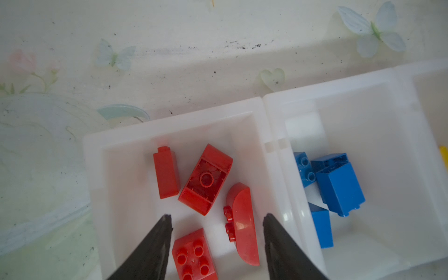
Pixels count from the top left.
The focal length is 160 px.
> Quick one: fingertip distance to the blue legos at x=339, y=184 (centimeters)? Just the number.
13.0
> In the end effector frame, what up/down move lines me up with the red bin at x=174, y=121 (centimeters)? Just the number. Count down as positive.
-4.8
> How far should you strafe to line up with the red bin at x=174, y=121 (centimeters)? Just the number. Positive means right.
-3.0
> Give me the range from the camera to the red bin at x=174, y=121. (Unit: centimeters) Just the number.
10.6
